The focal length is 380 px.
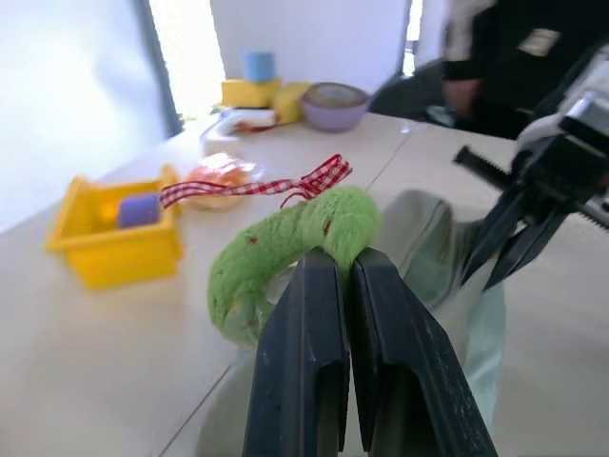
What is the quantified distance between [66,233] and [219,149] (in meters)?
0.314

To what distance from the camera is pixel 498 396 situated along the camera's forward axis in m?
0.291

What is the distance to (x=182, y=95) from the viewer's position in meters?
0.938

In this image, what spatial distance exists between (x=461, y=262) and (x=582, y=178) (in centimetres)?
8.3

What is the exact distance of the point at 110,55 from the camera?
2.558 feet

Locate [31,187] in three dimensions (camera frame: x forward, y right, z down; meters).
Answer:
(0.709, -0.526, -0.082)

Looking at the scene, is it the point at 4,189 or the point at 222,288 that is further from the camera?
the point at 4,189

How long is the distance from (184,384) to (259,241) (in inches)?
9.70

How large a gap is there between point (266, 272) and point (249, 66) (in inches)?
27.64

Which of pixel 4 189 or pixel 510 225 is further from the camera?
pixel 4 189

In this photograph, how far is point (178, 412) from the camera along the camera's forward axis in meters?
0.294

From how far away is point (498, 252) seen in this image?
0.219m

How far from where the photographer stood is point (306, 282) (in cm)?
7.4

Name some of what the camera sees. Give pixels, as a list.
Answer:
- person [514,56]

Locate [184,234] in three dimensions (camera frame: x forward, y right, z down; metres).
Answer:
(0.464, -0.151, 0.006)

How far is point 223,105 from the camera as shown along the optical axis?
760 mm

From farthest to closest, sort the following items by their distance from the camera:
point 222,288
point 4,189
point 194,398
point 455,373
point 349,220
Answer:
point 4,189
point 194,398
point 222,288
point 349,220
point 455,373

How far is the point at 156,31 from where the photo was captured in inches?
33.26
